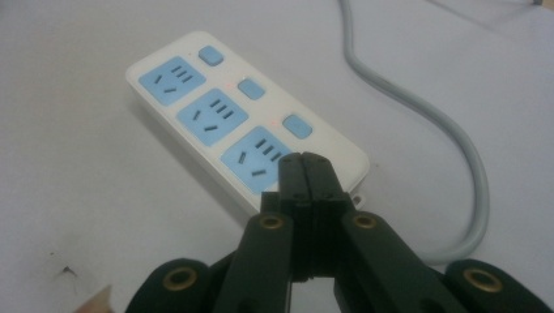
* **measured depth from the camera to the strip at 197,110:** 0.178 m
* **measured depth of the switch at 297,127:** 0.175 m
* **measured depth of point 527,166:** 0.204 m
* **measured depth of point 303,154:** 0.129 m
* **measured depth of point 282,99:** 0.185 m
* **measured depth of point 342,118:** 0.216 m
